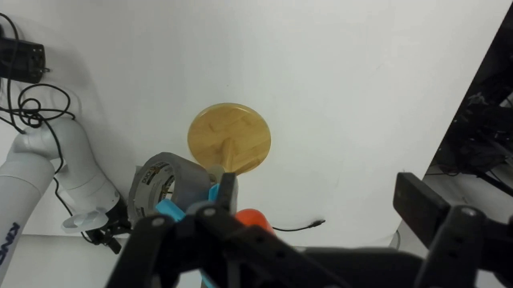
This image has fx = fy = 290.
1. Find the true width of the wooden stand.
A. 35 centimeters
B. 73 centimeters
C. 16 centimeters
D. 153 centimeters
C
